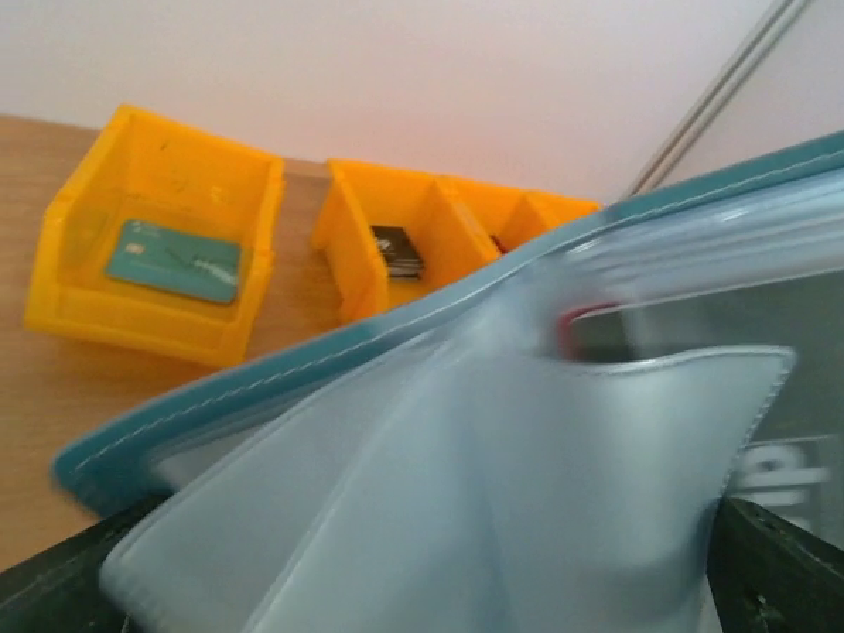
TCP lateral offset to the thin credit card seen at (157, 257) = 8.8 in to the left
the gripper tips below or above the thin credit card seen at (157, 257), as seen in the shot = below
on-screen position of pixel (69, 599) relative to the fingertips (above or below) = below
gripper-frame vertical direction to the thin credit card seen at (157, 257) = down
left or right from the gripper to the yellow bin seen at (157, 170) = left
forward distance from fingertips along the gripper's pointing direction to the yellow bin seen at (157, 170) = 14.4 in
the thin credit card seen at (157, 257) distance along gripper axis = 12.7 in
